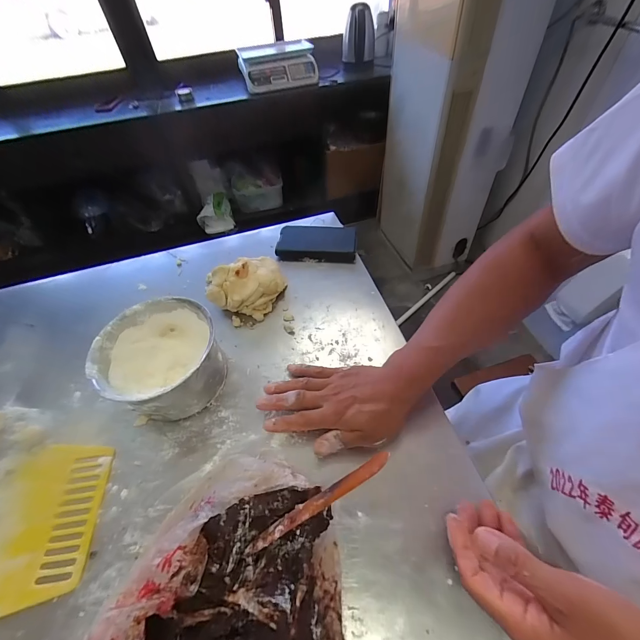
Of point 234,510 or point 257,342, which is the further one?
point 257,342

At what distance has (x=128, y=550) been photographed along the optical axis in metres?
0.346

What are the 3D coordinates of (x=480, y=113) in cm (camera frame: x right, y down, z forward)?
(59.4, -76.2, 118.8)

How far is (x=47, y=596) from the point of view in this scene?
326 millimetres

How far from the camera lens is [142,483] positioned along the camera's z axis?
38.8cm

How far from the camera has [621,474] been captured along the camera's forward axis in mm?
257

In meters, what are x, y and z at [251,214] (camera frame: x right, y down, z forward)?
(-0.458, -0.700, 2.139)

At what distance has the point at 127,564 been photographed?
33.6 centimetres

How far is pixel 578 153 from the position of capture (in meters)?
0.299

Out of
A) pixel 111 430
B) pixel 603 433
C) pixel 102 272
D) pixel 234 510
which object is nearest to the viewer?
pixel 603 433

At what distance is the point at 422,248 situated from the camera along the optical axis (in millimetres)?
1788

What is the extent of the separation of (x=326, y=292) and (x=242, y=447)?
0.925 feet

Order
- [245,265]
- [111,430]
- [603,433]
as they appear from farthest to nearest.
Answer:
[245,265]
[111,430]
[603,433]

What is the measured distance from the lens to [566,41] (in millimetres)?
1062

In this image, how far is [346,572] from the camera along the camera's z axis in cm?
32.2

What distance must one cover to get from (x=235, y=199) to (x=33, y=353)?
171.5 cm

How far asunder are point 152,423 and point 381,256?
5.865ft

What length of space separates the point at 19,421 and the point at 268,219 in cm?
194.3

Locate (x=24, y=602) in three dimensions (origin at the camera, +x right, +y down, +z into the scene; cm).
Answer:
(-29.7, 28.4, 32.4)

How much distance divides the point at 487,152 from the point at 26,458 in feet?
5.538

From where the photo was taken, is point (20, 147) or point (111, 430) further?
point (20, 147)

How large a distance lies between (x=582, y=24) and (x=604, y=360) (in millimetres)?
1366
